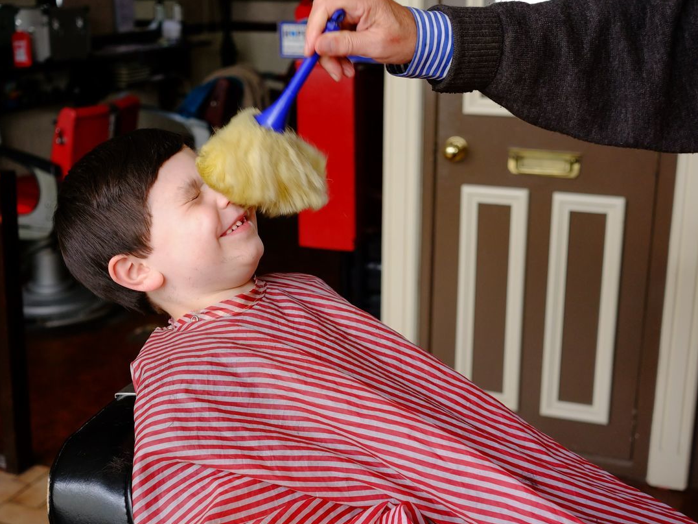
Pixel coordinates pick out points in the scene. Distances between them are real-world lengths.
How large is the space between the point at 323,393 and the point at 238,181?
0.36 metres

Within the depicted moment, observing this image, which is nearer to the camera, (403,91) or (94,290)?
(94,290)

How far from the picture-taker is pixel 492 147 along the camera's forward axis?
8.59 feet

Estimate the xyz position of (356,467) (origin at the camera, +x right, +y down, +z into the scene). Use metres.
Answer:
(0.01, 0.31, 1.24)

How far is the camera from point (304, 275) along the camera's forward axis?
63.8 inches

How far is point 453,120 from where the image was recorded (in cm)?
262

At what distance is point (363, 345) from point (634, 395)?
61.2 inches

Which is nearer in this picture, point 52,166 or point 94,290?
point 94,290

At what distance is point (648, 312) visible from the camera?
260 centimetres

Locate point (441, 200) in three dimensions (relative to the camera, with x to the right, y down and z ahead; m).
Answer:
(0.31, -0.21, 2.71)

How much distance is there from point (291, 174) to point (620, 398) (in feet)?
6.13

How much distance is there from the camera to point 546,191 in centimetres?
261

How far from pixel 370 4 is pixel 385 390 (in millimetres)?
623

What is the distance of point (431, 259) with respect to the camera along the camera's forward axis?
110 inches

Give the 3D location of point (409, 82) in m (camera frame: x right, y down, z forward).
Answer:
(0.19, -0.58, 2.61)

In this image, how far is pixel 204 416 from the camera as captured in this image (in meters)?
1.19

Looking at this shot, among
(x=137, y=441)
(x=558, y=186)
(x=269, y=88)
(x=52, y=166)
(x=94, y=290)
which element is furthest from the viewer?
(x=269, y=88)

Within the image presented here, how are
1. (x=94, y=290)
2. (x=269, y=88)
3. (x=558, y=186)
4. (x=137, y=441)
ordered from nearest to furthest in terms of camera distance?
(x=137, y=441), (x=94, y=290), (x=558, y=186), (x=269, y=88)

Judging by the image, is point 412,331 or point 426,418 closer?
point 426,418

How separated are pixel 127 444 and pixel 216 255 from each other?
0.33 m

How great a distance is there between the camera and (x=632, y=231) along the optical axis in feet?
8.38

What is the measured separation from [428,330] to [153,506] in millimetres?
1812

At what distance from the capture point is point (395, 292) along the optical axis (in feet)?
9.31
